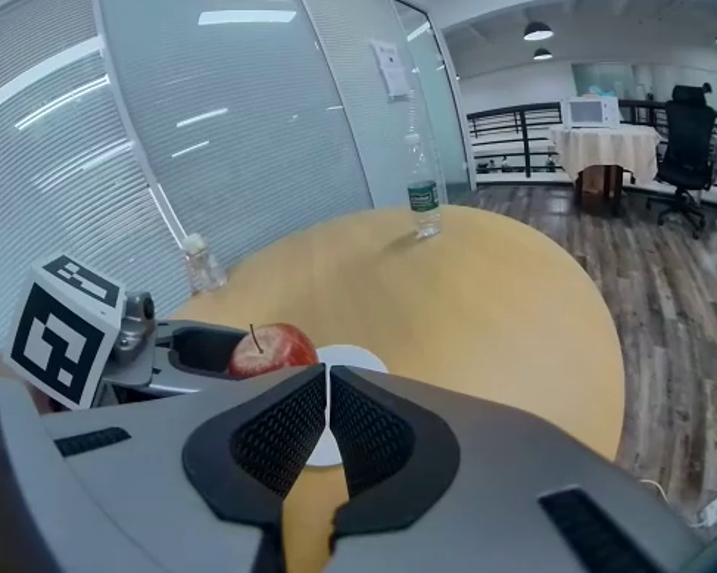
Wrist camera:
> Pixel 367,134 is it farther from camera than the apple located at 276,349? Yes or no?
Yes
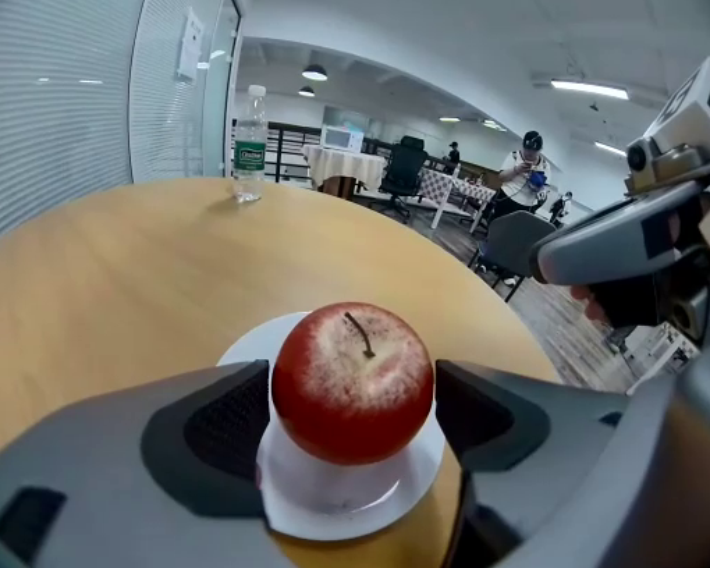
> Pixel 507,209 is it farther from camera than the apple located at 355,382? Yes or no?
Yes
